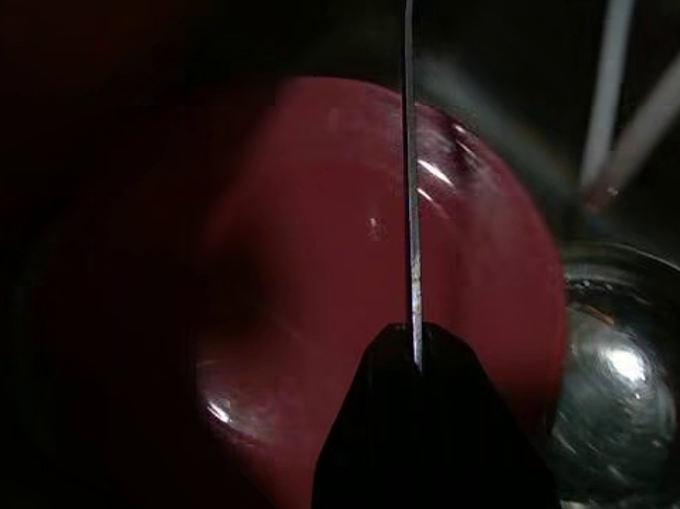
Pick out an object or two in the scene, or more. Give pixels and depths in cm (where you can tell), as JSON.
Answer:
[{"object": "metal utensil", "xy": [411, 137]}, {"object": "drain", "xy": [648, 392], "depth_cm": 31.9}, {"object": "plate", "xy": [325, 279], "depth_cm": 23.1}]

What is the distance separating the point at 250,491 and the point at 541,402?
0.112 meters

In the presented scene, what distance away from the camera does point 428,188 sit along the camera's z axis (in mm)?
244

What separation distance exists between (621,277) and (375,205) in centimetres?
16.5

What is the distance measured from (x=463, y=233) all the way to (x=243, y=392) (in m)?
0.109

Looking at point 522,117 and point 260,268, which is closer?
point 260,268

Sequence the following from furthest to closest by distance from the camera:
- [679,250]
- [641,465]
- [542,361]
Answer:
[679,250], [641,465], [542,361]

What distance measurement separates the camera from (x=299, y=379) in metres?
0.217

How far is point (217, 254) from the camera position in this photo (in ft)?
0.774

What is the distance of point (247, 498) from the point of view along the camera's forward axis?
0.670 ft

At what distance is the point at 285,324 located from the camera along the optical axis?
22.5cm

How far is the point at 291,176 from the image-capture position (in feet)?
0.820

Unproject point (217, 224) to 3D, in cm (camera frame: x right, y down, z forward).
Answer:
(-5.1, -1.3, 24.1)

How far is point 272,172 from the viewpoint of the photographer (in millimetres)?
250

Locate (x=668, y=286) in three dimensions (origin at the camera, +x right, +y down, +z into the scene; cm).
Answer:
(18.3, 1.8, 31.1)

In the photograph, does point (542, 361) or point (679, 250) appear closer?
point (542, 361)

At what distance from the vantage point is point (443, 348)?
9.3cm

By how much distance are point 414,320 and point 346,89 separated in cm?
18.0
